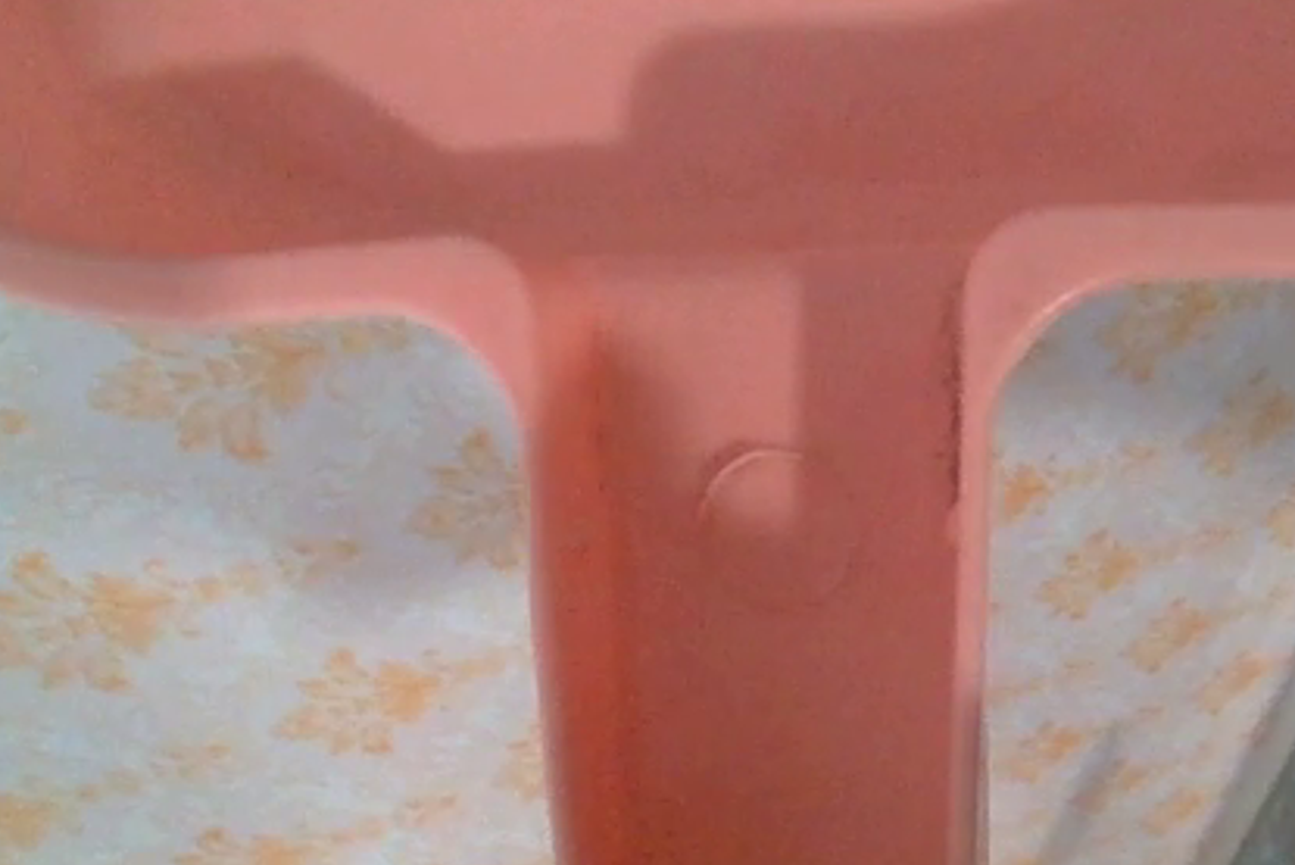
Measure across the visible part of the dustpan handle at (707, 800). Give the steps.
True size ≈ 2.4 cm
Edge pixels: (557, 808), (974, 787)
Size in the image = sqrt((974 - 557)^2 + (808 - 787)^2) = 418 px
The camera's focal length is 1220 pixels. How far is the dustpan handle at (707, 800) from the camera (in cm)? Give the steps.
Depth = focal length * true size / size in the image = 1220 * 2.4 / 418 = 7.0 cm
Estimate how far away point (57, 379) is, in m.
0.290
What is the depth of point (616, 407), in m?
0.072
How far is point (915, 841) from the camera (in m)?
0.072
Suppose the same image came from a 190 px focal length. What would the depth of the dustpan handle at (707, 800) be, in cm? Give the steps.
Depth = focal length * true size / size in the image = 190 * 2.4 / 418 = 1.1 cm
